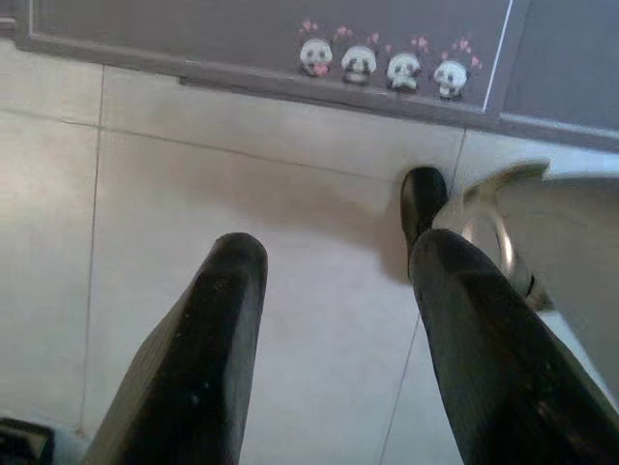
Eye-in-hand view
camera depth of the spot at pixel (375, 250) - 65 centimeters
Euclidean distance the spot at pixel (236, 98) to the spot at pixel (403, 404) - 59 centimeters
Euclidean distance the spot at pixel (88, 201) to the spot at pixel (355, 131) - 46 centimeters
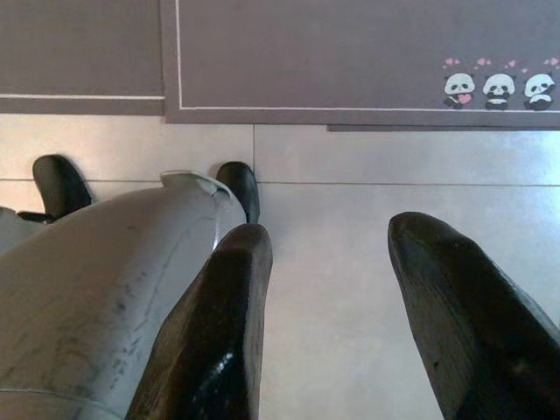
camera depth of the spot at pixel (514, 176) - 61 centimeters
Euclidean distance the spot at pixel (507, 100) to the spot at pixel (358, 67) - 25 centimeters
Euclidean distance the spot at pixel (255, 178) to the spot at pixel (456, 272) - 56 centimeters
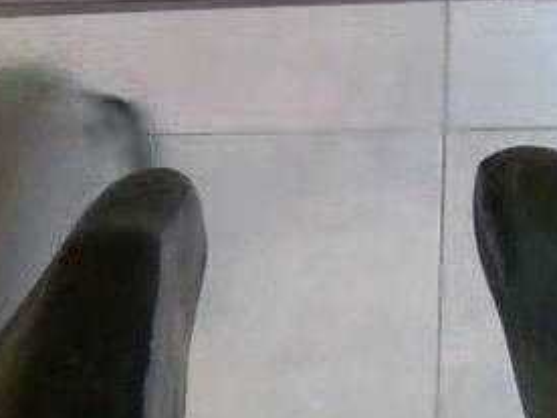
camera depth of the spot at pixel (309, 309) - 66 centimeters
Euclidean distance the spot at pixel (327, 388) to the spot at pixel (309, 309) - 7 centimeters
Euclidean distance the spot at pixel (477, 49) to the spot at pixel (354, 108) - 10 centimeters
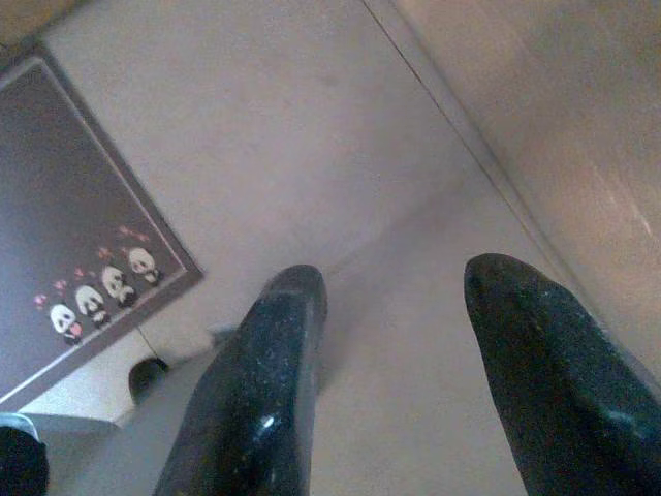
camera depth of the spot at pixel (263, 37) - 66 centimeters
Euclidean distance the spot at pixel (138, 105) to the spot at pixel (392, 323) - 52 centimeters
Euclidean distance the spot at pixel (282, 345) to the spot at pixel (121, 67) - 74 centimeters
